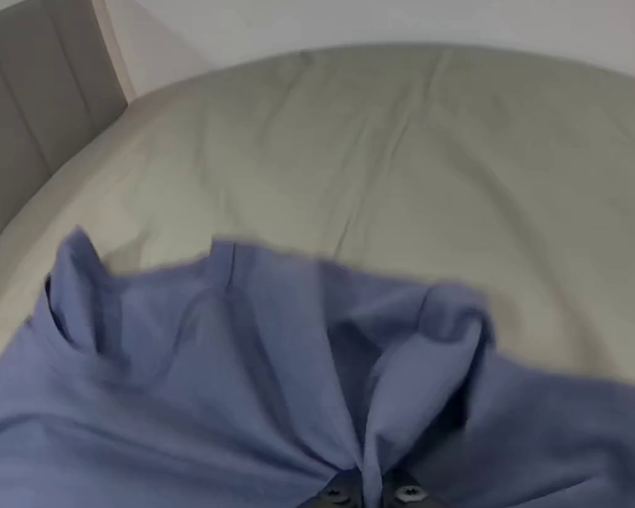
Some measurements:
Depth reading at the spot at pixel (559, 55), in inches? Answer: 23.8 inches
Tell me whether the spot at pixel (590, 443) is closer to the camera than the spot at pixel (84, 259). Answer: yes
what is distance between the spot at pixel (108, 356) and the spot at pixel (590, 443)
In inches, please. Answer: 10.2 inches
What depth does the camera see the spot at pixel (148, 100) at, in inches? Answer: 27.9 inches
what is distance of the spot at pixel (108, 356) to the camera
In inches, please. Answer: 7.5 inches
